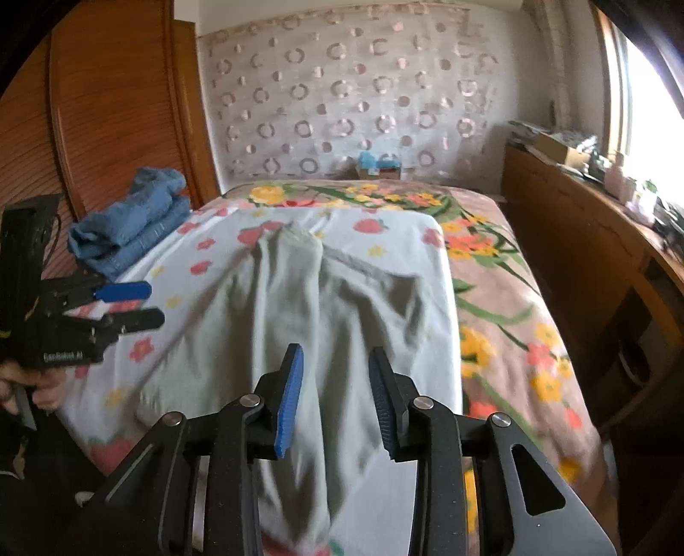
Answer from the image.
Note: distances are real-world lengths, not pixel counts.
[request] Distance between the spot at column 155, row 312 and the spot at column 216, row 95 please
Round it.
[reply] 235 centimeters
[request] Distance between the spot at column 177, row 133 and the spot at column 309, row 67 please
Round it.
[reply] 112 centimeters
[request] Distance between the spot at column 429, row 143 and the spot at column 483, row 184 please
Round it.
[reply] 54 centimeters
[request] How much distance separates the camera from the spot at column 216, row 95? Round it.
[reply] 165 centimeters
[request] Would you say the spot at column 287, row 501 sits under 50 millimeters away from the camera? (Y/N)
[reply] N
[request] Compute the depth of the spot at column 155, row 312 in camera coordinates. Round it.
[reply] 17 centimeters
